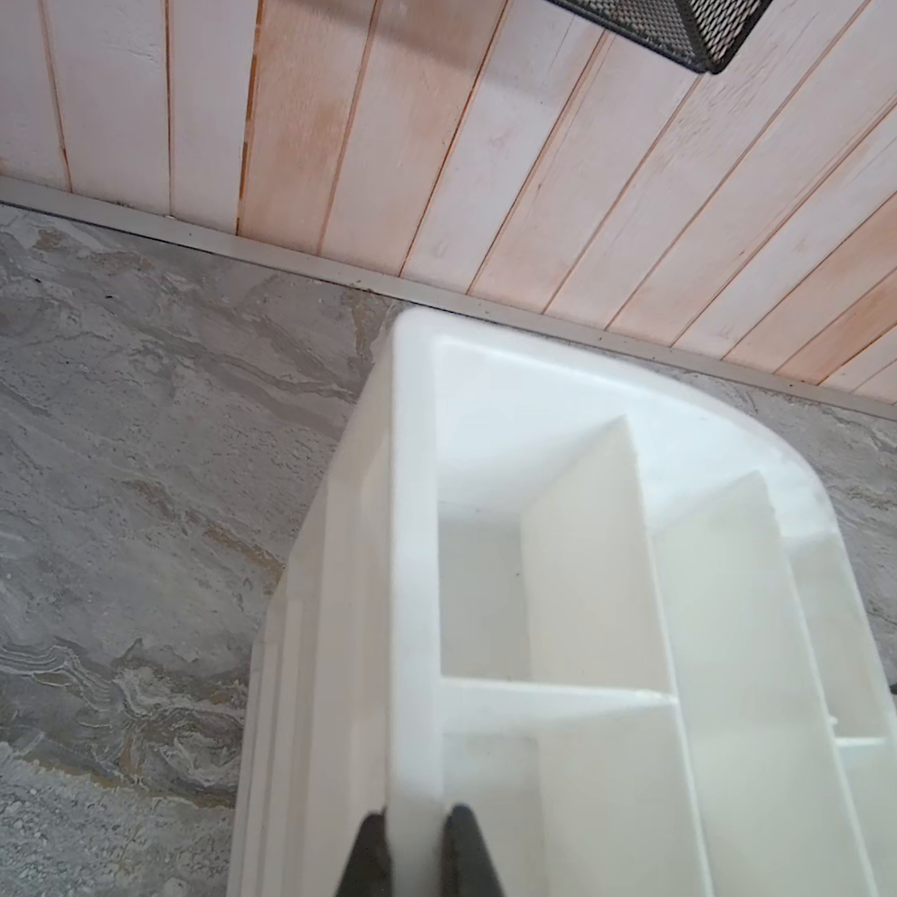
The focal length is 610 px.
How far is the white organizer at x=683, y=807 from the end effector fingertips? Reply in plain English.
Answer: 7.4 cm from the fingertips.
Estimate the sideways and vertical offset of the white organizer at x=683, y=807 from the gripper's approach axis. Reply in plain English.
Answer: Move the gripper 5.9 cm to the right and 3.3 cm down.
